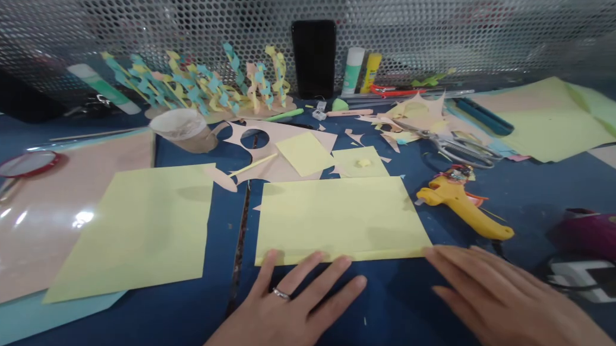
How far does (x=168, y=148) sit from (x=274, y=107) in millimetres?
230

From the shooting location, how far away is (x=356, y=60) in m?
0.345

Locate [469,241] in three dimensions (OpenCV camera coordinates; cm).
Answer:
(19.8, 11.2, 21.9)

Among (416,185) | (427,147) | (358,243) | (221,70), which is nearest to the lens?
(358,243)

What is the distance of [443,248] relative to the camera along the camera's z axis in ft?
0.629

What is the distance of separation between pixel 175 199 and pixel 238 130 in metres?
0.165

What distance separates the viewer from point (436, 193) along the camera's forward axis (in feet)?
0.782

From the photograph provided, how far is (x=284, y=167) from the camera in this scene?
0.997 feet

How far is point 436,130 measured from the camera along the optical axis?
33.7 cm

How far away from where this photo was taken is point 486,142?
0.309 meters

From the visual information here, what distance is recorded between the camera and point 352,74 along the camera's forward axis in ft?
1.216

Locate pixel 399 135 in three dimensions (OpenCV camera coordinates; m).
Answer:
(0.167, -0.091, 0.333)

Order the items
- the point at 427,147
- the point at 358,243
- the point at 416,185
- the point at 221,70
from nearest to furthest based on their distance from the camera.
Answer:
the point at 358,243, the point at 416,185, the point at 427,147, the point at 221,70

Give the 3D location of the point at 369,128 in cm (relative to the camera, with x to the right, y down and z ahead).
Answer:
(11.8, -11.4, 35.2)

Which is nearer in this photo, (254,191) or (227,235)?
(227,235)

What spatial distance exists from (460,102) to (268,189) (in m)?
0.448

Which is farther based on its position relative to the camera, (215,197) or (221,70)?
(221,70)

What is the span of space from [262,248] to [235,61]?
42.9cm

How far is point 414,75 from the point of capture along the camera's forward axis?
0.414 m

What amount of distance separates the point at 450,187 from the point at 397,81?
1.181 feet

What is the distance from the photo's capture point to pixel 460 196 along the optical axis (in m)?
0.232

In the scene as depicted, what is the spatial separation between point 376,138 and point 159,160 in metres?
0.383
